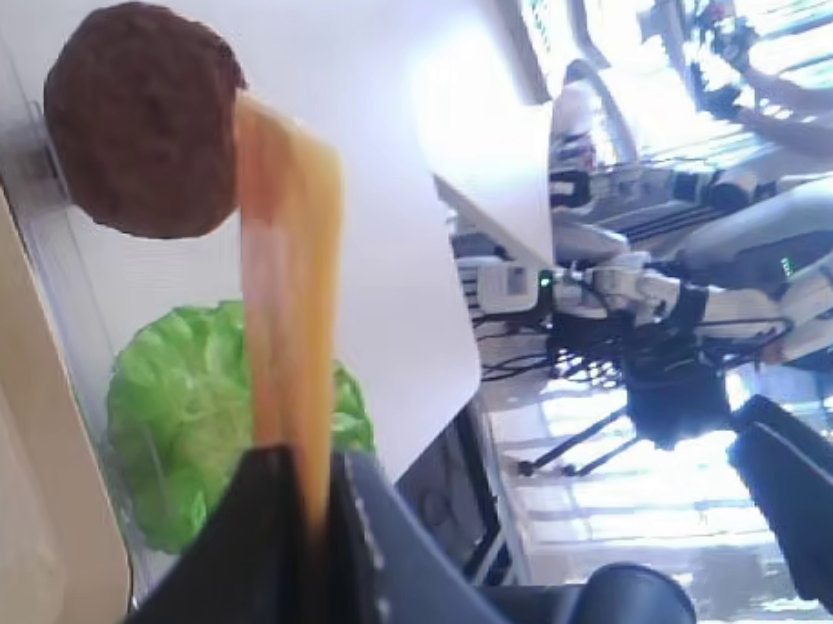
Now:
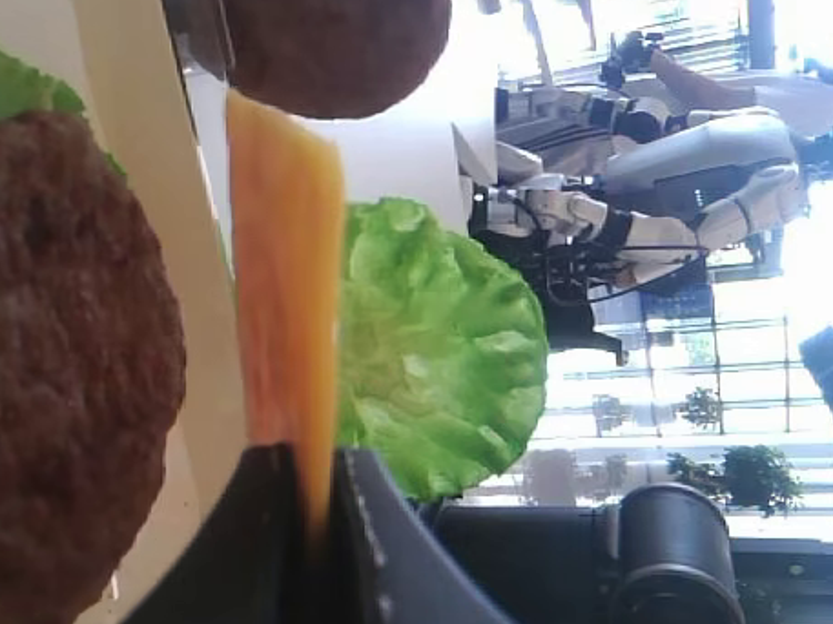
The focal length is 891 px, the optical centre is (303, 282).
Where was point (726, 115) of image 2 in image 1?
[816, 179]
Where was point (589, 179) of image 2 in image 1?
[673, 255]
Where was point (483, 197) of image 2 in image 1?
[549, 281]
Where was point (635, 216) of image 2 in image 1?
[711, 290]
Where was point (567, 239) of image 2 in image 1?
[654, 318]
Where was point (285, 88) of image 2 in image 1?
[133, 216]
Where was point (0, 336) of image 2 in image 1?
out of view
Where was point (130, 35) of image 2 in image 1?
out of view
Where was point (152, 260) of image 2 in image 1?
out of view
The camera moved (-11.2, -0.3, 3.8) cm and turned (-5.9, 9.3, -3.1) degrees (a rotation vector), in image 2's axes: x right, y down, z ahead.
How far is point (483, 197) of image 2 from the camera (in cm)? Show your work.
Match in image 1: (549, 281)
Lens distortion: small
With the camera's turn undone = (549, 281) rotated by (5.9, -9.3, 3.1) degrees = (402, 199)
Disparity in x = 402 − 483 = -81 px
Pixels from centre = 402 − 303 = 99 px
Depth = (focal length × move right − pixels from centre × move ahead) / disparity = (891 × (-11.2) − 99 × 3.8) / (-81) = (-9979.2 − 376.2) / (-81) = -10355.4 / (-81) = 127.8 cm
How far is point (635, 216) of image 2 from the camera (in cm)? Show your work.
Match in image 1: (711, 290)
Lens distortion: small
With the camera's turn undone = (711, 290) rotated by (5.9, -9.3, 3.1) degrees = (549, 217)
Disparity in x = 549 − 635 = -86 px
Pixels from centre = 549 − 303 = 246 px
Depth = (focal length × move right − pixels from centre × move ahead) / disparity = (891 × (-11.2) − 246 × 3.8) / (-86) = (-9979.2 − 934.8) / (-86) = -10914 / (-86) = 126.9 cm
